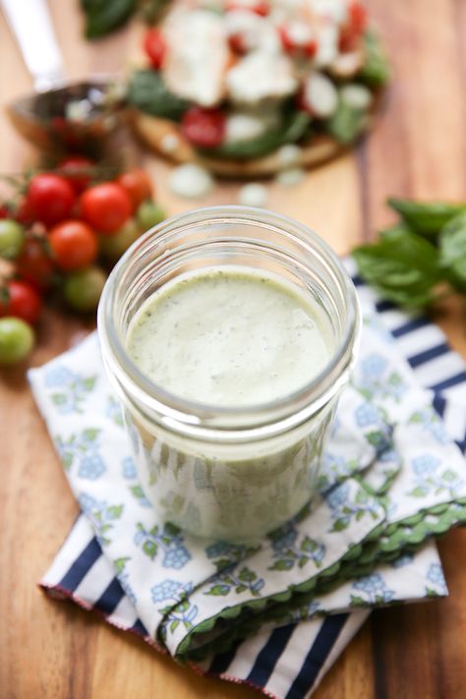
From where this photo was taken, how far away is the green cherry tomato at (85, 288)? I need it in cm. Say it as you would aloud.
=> fifty-three centimetres
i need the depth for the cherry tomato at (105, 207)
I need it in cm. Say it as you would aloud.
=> fifty-four centimetres
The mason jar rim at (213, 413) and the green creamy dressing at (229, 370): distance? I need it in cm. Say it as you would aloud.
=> four centimetres
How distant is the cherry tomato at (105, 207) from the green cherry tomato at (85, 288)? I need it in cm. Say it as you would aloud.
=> four centimetres
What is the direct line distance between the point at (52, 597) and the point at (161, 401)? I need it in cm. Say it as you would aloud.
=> twelve centimetres
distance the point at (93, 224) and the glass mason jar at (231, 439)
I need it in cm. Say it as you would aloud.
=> eighteen centimetres
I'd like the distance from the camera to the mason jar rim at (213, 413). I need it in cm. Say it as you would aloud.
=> thirty-eight centimetres
